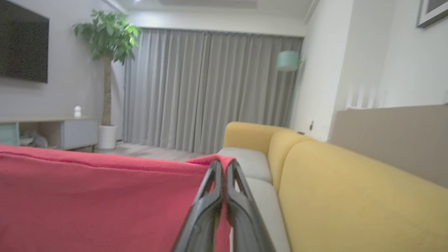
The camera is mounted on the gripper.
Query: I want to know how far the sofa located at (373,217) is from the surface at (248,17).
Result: 344.4 centimetres
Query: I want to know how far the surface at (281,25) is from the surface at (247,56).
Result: 64.9 centimetres
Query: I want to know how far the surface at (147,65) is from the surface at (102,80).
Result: 77.7 centimetres
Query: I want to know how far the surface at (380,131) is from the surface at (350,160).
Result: 38.7 centimetres
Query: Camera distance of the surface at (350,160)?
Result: 65.0 centimetres
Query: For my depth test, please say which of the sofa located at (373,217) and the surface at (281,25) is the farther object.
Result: the surface at (281,25)
